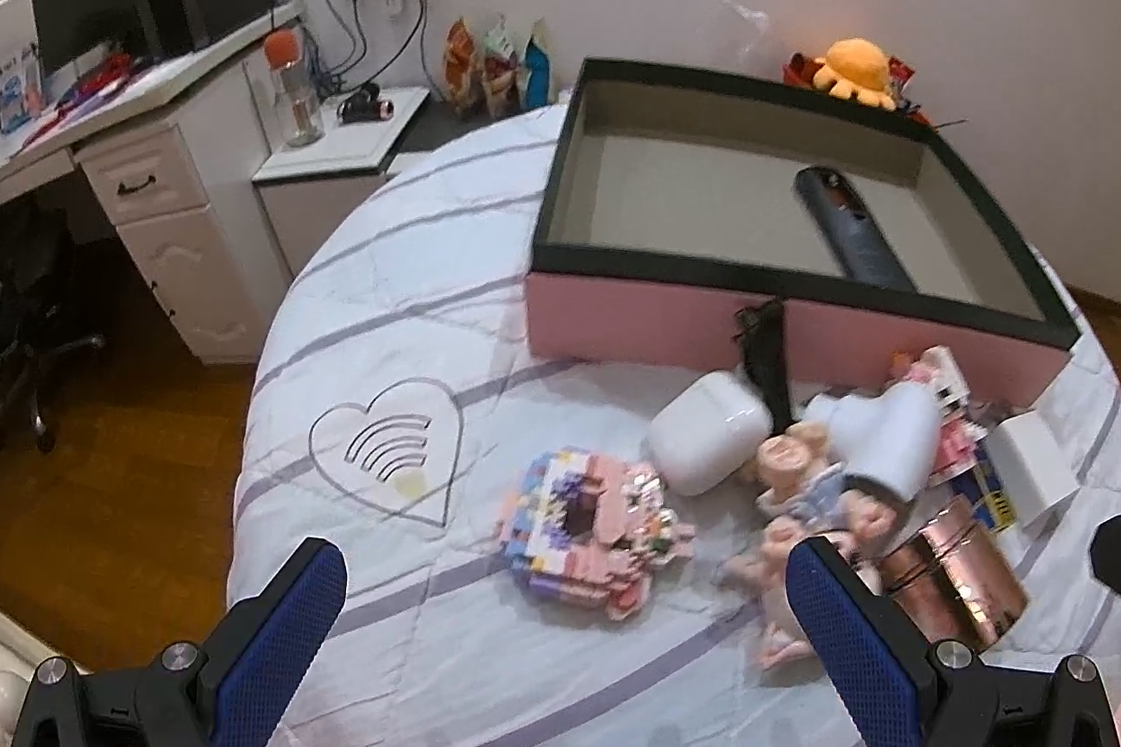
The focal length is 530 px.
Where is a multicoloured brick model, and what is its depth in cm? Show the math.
Location: (590, 527)
Edges: (510, 503), (681, 558)
Span in pixels = √((681 - 510)² + (558 - 503)²) = 180 px
Physical span ≈ 5.9 cm
Distance = focal length × physical span / span in pixels = 530 × 5.9 / 180 = 17.4 cm
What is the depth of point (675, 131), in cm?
35.8
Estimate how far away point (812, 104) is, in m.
0.324
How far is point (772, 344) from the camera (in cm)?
18.1
